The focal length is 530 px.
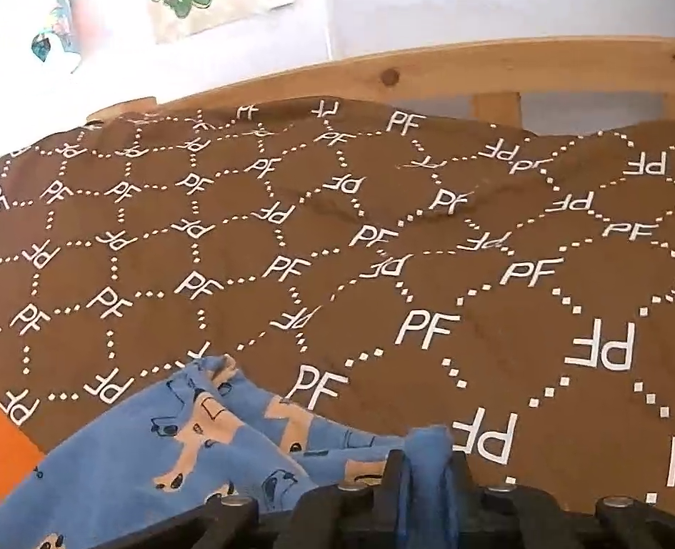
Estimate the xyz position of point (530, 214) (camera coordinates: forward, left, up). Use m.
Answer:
(0.370, -0.138, 0.045)

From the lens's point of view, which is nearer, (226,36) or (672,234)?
(672,234)

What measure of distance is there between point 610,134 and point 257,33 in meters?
0.47

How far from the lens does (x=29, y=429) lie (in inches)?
12.03

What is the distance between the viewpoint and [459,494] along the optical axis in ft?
0.33

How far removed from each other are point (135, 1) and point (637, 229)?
78.1 cm

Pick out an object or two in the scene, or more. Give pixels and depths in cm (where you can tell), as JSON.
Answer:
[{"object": "wooden bed rail", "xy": [493, 65], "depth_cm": 48.0}, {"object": "cover", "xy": [636, 287], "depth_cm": 24.3}, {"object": "pants", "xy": [158, 465]}]

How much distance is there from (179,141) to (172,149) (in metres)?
0.02

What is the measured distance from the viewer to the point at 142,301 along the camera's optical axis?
39.0 centimetres

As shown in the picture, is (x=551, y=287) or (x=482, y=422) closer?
(x=482, y=422)

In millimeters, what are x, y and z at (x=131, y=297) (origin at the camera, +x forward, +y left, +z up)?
(392, 159, -14)

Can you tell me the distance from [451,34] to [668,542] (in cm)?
57.7

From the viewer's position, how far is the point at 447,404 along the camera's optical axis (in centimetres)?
25.0

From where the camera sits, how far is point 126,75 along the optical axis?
2.570 ft

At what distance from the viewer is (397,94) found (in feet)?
1.75

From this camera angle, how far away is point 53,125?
90.5 cm

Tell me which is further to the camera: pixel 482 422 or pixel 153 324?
pixel 153 324

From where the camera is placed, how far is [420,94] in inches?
20.58
